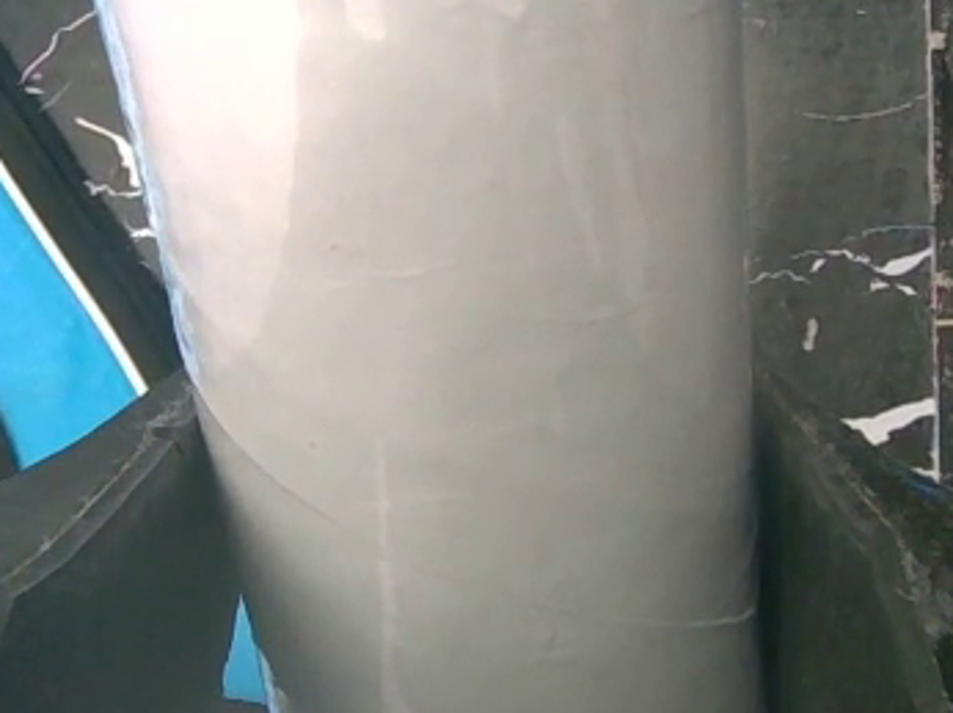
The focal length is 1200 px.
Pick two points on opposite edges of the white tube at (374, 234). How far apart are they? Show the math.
Physical span ≈ 5.1 cm
Edge pixels: (160, 245), (745, 215)
Apparent span = √((745 - 160)² + (245 - 215)²) = 586 px
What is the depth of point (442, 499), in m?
0.10
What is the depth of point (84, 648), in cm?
8.9
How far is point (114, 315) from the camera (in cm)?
31.7
